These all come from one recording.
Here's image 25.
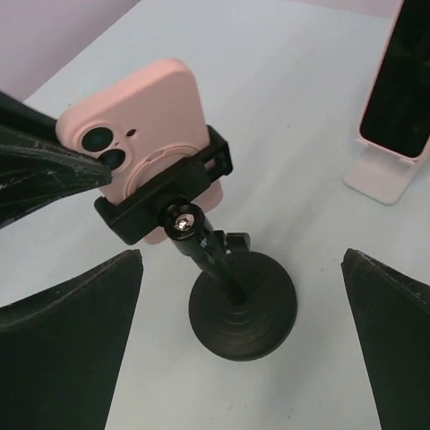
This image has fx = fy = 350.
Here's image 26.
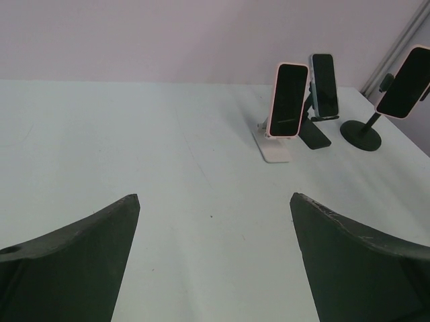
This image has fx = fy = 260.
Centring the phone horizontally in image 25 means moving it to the right.
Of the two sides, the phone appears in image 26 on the right.
